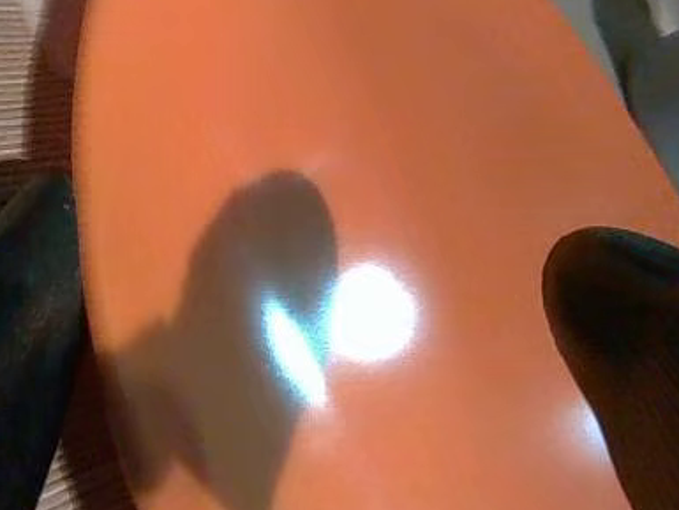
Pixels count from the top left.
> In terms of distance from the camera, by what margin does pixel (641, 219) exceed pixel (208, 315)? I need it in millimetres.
124
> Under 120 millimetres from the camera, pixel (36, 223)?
Yes
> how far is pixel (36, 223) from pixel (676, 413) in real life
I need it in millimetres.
72
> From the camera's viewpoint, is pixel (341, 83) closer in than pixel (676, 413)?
No
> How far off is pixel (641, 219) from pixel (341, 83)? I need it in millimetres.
122
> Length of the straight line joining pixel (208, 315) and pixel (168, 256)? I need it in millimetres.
11
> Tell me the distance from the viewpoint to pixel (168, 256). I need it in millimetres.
99
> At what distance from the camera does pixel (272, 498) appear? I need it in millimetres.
108
